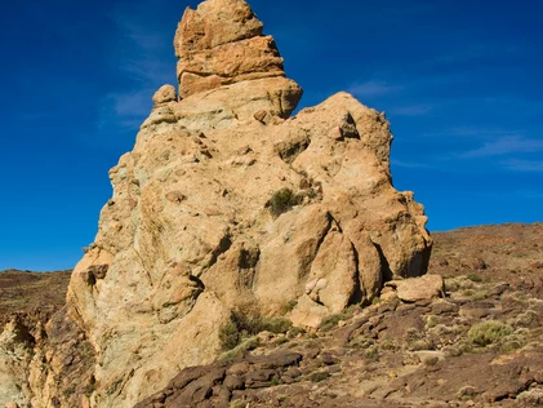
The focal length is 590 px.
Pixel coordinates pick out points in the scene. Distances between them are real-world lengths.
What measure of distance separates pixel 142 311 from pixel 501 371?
9291 mm

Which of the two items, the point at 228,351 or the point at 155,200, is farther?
the point at 155,200

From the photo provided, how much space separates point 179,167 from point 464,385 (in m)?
10.4

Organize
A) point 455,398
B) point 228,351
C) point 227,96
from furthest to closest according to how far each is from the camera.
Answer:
point 227,96, point 228,351, point 455,398

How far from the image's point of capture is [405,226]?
18050 millimetres

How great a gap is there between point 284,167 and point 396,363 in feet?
24.6

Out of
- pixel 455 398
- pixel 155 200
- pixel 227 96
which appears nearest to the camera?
pixel 455 398

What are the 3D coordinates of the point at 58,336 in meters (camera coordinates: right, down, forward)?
(-6.99, 4.34, 18.96)

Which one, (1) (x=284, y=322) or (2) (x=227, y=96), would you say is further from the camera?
(2) (x=227, y=96)

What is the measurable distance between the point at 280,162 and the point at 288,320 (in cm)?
549

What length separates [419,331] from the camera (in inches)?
575

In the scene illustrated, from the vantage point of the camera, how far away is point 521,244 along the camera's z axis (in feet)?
192

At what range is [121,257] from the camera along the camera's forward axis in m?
18.3

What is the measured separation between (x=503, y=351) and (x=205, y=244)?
25.4ft

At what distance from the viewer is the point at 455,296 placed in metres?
17.0

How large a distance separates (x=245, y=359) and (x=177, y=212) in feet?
16.8

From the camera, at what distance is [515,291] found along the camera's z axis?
1709cm

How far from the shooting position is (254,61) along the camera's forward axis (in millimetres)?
21967

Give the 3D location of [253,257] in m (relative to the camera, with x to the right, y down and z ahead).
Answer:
(-0.50, 1.47, 16.26)

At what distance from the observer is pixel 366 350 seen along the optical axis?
14.1m

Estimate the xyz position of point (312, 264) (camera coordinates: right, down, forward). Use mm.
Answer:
(1113, 1631, 16226)

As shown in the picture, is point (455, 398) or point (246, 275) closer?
point (455, 398)

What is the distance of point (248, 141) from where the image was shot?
19.6 meters
